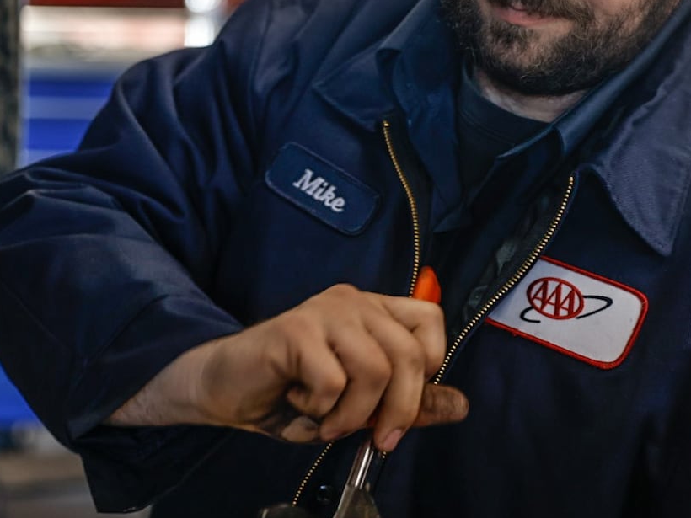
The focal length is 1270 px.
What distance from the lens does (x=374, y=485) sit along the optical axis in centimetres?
97

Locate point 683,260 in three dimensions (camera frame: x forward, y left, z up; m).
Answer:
(0.93, -0.24, 0.00)

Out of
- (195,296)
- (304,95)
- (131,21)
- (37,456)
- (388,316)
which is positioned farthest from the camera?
(131,21)

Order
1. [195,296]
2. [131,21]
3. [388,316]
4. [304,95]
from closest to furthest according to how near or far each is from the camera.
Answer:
[388,316], [195,296], [304,95], [131,21]

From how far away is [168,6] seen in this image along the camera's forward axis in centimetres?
377

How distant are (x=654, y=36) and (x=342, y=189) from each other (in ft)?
0.89

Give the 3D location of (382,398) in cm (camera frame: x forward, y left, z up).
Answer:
(77, -2, -8)

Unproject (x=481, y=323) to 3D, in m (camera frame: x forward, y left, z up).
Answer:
(0.96, -0.10, -0.05)

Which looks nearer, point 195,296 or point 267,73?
point 195,296

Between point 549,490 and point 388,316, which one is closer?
point 388,316

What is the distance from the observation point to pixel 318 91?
41.2 inches

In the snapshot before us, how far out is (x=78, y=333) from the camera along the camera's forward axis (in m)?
0.90

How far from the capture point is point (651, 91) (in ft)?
3.23

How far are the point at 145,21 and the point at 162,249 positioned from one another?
9.25 feet

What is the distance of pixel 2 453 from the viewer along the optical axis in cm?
331

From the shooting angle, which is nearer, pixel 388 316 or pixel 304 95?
pixel 388 316

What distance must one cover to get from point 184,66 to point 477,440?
427 mm

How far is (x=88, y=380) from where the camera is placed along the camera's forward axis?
88 cm

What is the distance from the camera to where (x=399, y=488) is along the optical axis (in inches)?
38.7

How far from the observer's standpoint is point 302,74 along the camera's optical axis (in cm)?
108

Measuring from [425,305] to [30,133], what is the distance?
9.05 feet

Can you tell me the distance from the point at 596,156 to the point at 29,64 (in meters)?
2.62

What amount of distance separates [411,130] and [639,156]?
0.18 meters
